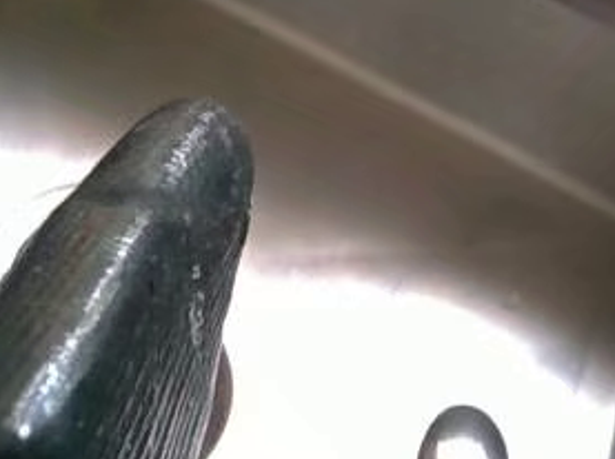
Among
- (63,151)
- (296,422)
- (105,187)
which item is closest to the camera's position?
(105,187)

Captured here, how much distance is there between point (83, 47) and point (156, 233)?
501mm

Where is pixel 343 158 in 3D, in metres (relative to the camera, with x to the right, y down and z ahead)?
(0.022, -0.043, 0.527)

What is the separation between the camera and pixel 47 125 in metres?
0.507

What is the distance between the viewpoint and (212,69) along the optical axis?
1.815ft

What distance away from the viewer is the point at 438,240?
1.646 ft

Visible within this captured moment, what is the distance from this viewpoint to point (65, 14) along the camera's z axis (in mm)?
559

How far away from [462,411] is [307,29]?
0.263 m

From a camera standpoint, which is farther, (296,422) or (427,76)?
(427,76)

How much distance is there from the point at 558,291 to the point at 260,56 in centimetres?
23.7

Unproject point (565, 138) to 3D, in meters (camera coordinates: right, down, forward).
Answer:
(0.156, -0.055, 0.521)

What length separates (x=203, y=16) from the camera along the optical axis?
579 mm

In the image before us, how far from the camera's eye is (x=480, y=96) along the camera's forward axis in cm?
53.2

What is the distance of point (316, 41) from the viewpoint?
1.864 ft

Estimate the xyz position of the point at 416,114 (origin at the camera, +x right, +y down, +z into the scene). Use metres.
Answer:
(0.070, -0.074, 0.558)

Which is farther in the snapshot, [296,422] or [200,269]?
[296,422]

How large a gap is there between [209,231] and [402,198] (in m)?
0.438

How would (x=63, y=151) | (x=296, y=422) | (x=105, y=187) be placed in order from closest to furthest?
1. (x=105, y=187)
2. (x=296, y=422)
3. (x=63, y=151)

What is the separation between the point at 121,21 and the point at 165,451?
0.523m

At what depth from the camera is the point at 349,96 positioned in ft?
1.833

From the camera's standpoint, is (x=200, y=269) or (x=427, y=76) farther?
(x=427, y=76)

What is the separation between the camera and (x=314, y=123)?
0.539m

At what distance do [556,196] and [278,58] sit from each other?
19.7 centimetres
